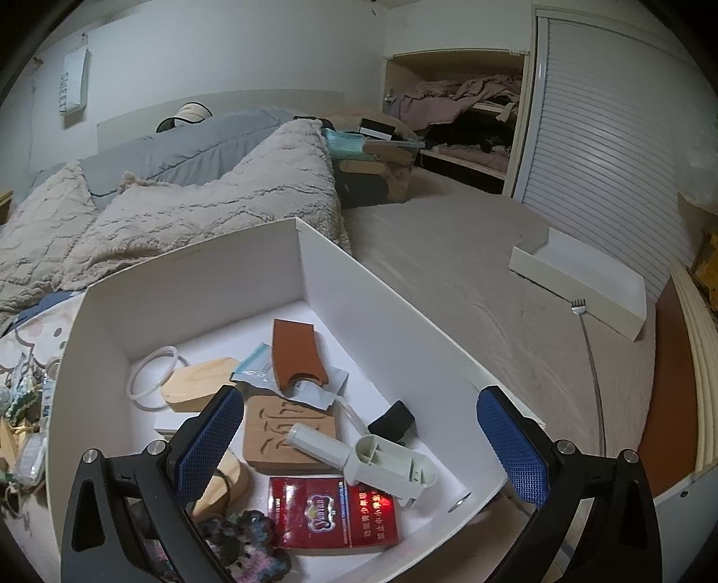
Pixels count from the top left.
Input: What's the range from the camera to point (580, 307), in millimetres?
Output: Approximately 383 mm.
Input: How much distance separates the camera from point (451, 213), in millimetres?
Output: Roughly 722 mm from the viewpoint.
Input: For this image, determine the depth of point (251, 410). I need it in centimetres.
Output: Close to 20.8 cm.
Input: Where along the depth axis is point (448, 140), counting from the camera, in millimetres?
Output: Somewhere near 1071 mm.
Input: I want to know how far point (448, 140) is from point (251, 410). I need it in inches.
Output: Close to 52.0 in.
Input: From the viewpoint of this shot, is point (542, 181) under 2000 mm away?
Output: Yes.
